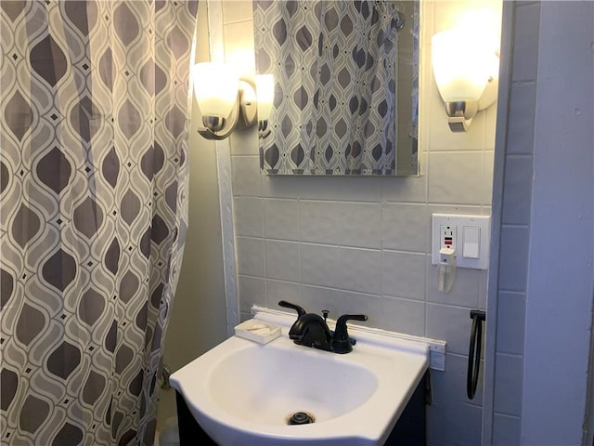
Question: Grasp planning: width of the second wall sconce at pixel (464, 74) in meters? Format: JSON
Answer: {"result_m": 0.12}

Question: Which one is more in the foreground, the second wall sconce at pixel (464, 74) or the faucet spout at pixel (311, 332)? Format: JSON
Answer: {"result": "second wall sconce"}

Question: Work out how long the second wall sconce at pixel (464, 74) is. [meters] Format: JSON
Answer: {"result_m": 0.19}

